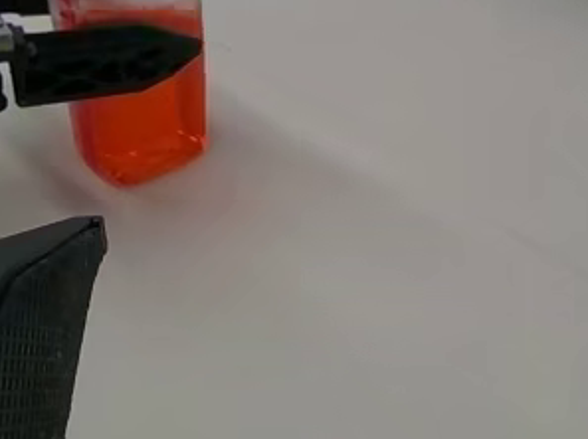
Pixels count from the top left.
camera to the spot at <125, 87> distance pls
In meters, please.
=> Roughly 0.310m from the viewpoint.
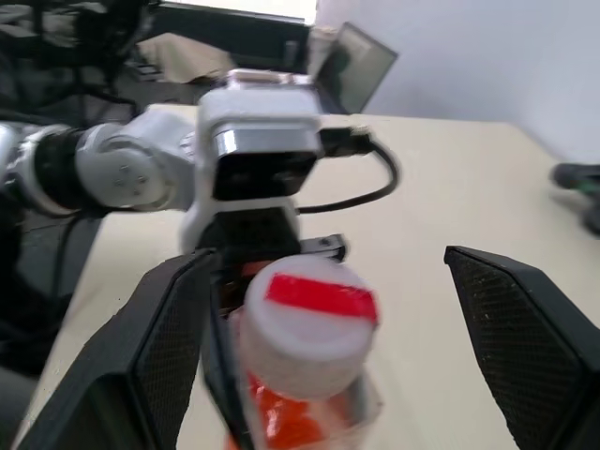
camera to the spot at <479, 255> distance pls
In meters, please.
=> Roughly 0.091m from the viewpoint.
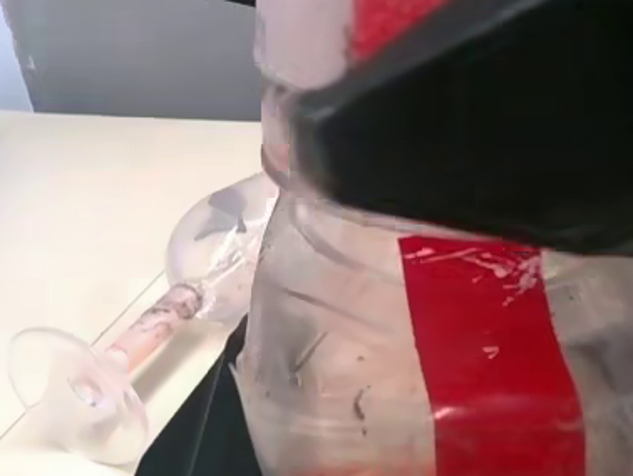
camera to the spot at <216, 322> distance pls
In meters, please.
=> Roughly 0.356m from the viewpoint.
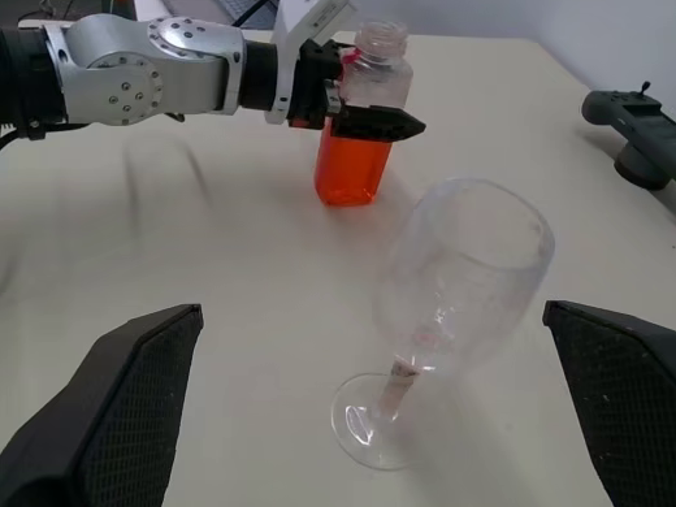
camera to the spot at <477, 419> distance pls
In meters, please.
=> Roughly 0.339m from the viewpoint.
